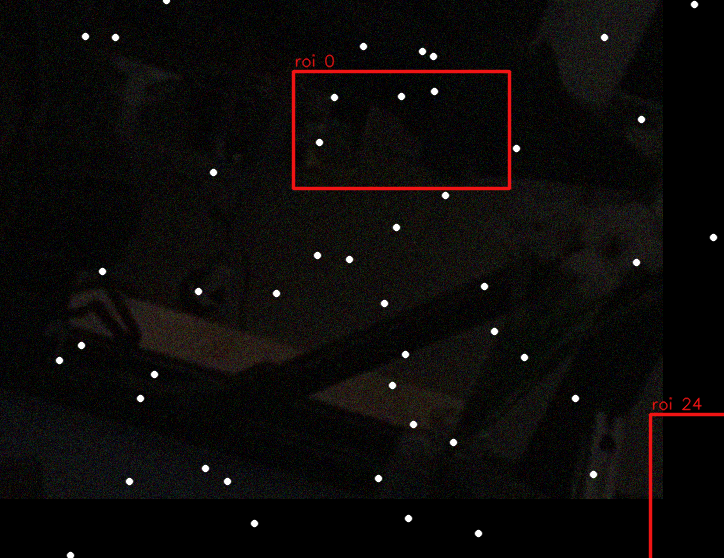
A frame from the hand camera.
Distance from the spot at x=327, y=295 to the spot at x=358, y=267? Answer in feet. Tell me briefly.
About 1.0 feet.
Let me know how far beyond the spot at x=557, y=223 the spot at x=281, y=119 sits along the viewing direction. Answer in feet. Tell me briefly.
About 9.5 feet further away.
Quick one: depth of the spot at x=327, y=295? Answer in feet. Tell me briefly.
10.6 feet or so.
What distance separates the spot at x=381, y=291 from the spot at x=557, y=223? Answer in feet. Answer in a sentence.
That's roughly 9.6 feet.
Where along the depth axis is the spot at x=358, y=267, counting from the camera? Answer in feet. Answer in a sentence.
The camera is 11.5 feet from the spot at x=358, y=267.
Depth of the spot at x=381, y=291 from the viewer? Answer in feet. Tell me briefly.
11.1 feet from the camera.
